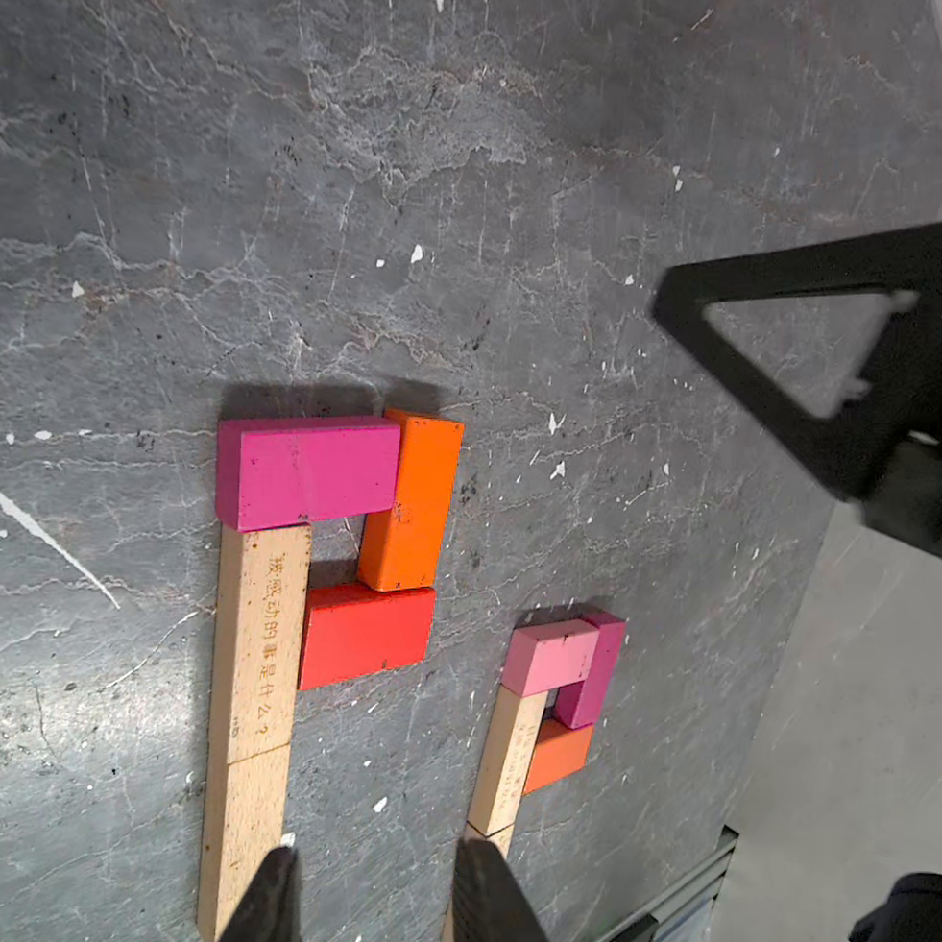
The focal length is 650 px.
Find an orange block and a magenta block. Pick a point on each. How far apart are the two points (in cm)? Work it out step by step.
Orange block: pixel (409, 504), depth ~ 23.0 cm
Magenta block: pixel (308, 471), depth ~ 19.7 cm
Difference across the image ~ 3.3 cm
Depth difference = 23.0 - 19.7 = 3.3 cm
Distance = sqrt(difference across the image**2 + depth difference**2) = sqrt(3.3**2 + 3.3**2) = 4.7 cm
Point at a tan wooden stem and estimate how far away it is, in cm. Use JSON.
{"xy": [255, 672], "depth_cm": 20.6}
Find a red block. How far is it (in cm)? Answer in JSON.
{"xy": [366, 634], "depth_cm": 23.3}
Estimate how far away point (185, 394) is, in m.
0.18
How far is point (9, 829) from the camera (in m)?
0.18
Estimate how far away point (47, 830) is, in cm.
19.1
